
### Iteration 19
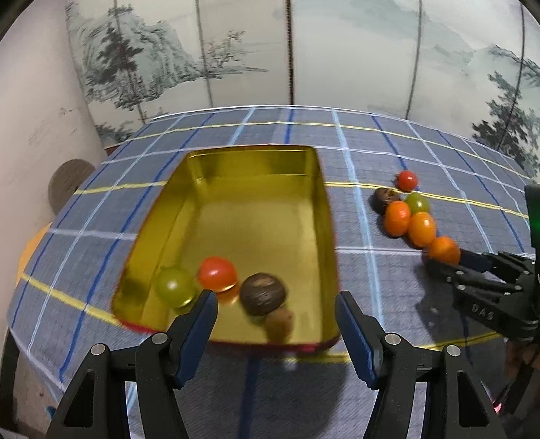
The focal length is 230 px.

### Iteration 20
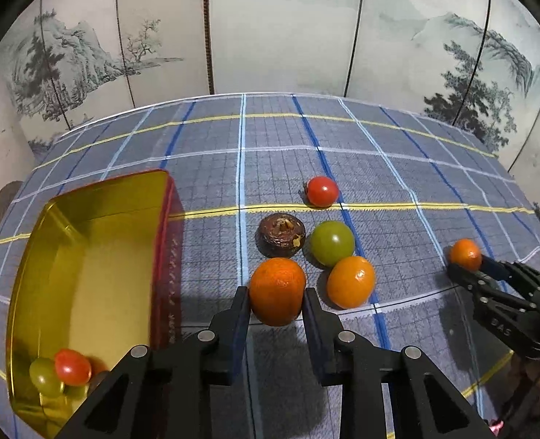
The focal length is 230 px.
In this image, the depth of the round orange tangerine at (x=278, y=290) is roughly ten centimetres.
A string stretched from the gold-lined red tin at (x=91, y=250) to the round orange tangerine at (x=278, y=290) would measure twenty centimetres.
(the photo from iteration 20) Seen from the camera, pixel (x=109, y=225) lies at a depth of twenty centimetres.
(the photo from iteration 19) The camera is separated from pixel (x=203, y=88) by one hundred one centimetres.
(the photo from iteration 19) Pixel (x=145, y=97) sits one hundred five centimetres from the camera.
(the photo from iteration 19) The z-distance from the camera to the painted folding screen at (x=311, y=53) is sixty-seven centimetres.
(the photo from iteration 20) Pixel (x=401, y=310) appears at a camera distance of fifteen centimetres.
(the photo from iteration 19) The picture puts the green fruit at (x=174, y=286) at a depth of seventeen centimetres.
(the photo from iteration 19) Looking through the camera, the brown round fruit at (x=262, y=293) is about sixteen centimetres away.
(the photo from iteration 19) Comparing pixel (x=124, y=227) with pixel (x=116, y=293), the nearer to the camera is pixel (x=116, y=293).
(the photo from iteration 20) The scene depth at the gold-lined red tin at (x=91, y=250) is eighteen centimetres.
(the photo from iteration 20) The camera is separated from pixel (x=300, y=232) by eighteen centimetres.
